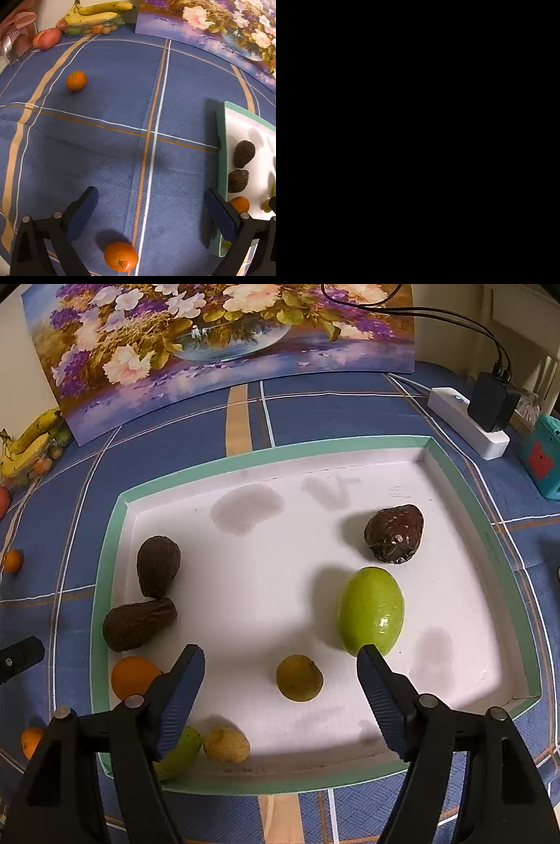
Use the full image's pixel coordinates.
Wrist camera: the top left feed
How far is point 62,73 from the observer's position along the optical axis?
0.672 ft

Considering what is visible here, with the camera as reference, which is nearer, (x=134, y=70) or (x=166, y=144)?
(x=166, y=144)

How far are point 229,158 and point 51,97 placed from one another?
0.309 metres

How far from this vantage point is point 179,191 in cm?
14.5

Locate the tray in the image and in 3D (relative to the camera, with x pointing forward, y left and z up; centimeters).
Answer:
[222,148], at (15.2, -11.5, -1.3)

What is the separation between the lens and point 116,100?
0.609 ft

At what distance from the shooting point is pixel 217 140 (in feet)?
0.566

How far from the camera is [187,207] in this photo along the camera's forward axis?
0.138 metres

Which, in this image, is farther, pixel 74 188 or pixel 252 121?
pixel 252 121

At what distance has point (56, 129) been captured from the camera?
16.5cm

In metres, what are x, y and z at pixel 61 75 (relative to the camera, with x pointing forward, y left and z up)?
(0.203, 0.152, 0.124)

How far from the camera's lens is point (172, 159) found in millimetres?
160

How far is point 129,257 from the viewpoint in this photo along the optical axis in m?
0.092

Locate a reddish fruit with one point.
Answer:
(47, 38)

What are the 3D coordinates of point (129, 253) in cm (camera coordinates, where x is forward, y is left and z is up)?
(9.6, 1.3, -11.8)

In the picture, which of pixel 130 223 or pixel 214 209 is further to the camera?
pixel 130 223

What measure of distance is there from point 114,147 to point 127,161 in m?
0.024

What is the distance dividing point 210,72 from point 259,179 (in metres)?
0.242

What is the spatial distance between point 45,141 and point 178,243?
22.9cm
